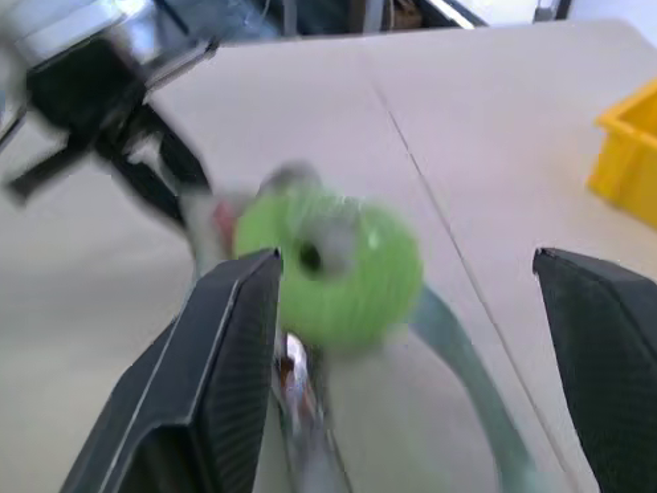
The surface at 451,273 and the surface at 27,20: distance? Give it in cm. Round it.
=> 30 cm
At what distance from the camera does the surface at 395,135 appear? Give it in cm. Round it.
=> 53 cm
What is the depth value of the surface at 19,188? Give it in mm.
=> 261 mm
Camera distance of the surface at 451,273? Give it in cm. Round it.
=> 39 cm
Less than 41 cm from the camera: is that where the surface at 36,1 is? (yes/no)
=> Yes
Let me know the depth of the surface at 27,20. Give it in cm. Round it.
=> 20 cm
